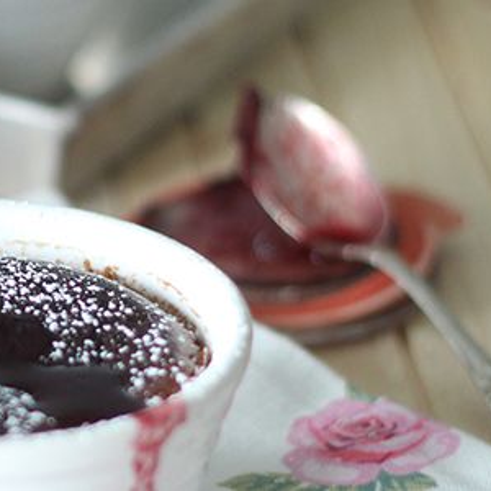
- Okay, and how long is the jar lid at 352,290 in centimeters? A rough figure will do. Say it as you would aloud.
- Eight centimetres.
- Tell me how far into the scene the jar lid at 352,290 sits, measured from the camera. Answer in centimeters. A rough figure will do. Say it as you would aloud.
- Seventy centimetres.
